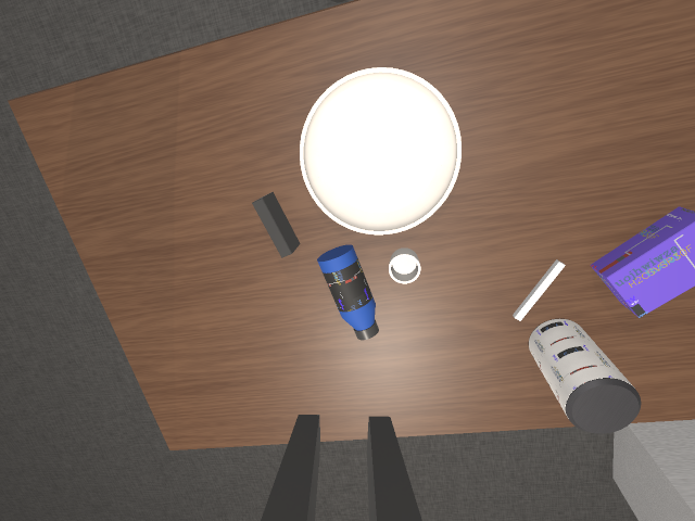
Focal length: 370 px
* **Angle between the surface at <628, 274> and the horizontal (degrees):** 0°
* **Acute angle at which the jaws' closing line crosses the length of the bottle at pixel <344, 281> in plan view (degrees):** 68°
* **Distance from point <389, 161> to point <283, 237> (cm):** 14.6 cm
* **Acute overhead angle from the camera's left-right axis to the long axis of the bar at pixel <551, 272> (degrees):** 64°
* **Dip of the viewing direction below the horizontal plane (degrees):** 68°
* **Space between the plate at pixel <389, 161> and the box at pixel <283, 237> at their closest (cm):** 4.6 cm
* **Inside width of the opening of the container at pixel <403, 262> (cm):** 3.1 cm
